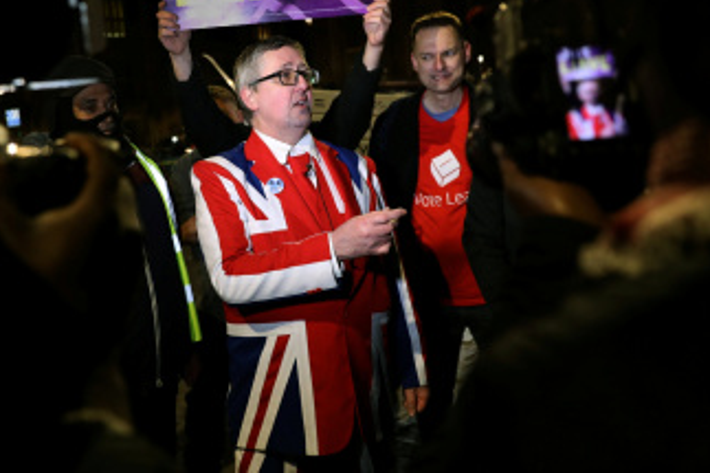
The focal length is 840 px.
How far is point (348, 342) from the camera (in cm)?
152.5
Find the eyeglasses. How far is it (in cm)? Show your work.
Location: (293, 75)
Opposite edges: (251, 82), (319, 73)
Size in pixels = sqrt((319 - 251)^2 + (82 - 73)^2) = 69 px
True size: about 14.2 cm
Depth = focal length * true size / size in pixels = 840 * 14.2 / 69 = 172.9 cm
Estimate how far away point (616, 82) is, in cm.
72.0
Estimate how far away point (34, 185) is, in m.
0.778
